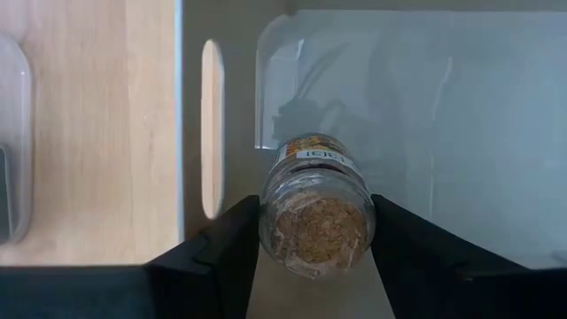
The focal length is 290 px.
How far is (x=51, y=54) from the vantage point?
15.3cm

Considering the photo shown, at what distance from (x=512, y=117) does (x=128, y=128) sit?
0.203 meters

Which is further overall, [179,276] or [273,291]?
[273,291]

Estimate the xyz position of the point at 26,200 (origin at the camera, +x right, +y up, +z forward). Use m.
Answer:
(-0.148, -0.022, 0.162)

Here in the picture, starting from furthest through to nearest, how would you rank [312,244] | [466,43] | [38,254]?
[38,254] → [466,43] → [312,244]

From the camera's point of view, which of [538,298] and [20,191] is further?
[20,191]

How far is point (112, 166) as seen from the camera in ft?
0.520

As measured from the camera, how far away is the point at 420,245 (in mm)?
69

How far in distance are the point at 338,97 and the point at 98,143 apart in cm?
13.3

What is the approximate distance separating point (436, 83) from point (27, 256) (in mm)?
248

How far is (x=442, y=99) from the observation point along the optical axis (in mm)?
147

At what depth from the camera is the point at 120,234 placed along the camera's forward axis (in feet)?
0.532

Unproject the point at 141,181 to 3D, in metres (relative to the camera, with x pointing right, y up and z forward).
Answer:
(-0.080, -0.011, 0.159)

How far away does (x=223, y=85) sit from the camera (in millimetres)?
151

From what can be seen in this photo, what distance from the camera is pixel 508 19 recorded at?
0.141m

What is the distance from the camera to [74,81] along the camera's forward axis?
0.507 ft

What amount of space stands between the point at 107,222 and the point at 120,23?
4.30 inches

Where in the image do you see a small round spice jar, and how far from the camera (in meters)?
(315, 217), 0.086 meters
